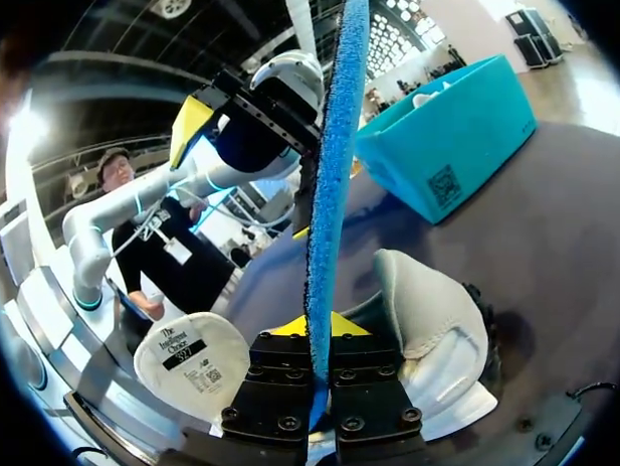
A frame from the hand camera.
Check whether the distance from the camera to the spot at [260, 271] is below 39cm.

no

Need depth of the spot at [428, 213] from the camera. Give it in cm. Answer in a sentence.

The distance from the camera to the spot at [428, 213] is 24.8cm.

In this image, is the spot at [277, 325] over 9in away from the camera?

yes

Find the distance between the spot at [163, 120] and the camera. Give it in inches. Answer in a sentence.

The distance from the camera to the spot at [163, 120] is 174.8in.

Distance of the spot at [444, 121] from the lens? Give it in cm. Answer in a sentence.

In this image, the depth of the spot at [444, 121] is roughly 19.0cm.

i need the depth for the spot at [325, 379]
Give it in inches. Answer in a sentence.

The z-distance from the camera to the spot at [325, 379] is 2.8in.

